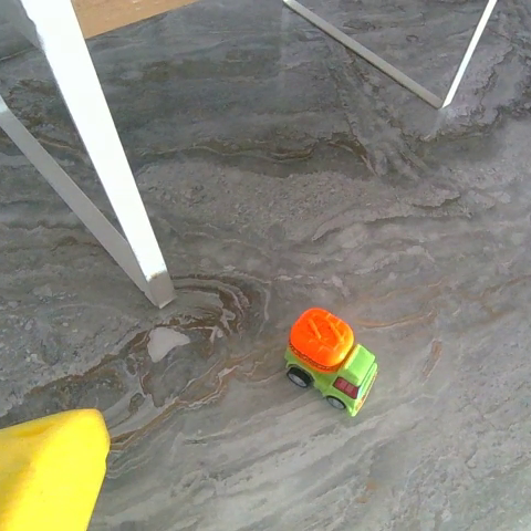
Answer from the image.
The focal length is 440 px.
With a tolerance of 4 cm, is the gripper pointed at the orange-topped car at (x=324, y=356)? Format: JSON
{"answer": false}
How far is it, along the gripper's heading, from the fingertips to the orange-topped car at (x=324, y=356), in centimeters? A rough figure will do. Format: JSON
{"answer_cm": 10}
